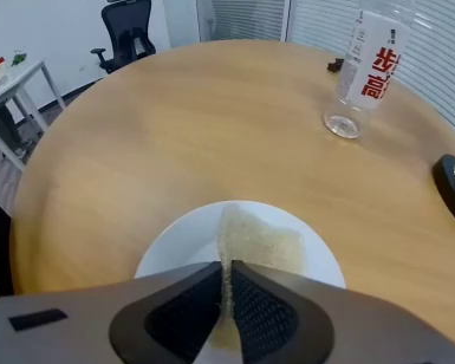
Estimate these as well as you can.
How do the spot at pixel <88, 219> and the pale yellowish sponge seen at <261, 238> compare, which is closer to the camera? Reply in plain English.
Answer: Between the spot at pixel <88, 219> and the pale yellowish sponge seen at <261, 238>, the one more in the foreground is the pale yellowish sponge seen at <261, 238>.
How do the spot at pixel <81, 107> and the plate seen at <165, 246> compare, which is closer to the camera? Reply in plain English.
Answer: Between the spot at pixel <81, 107> and the plate seen at <165, 246>, the one more in the foreground is the plate seen at <165, 246>.
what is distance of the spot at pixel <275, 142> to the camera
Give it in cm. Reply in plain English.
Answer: The spot at pixel <275, 142> lies at roughly 21.8 centimetres from the camera.
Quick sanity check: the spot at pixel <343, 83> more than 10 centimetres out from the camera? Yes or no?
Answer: yes
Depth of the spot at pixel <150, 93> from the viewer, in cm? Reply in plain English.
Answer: The range from the camera to the spot at pixel <150, 93> is 31.8 centimetres.
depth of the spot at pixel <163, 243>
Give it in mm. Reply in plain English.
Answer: The spot at pixel <163, 243> lies at roughly 135 millimetres from the camera.
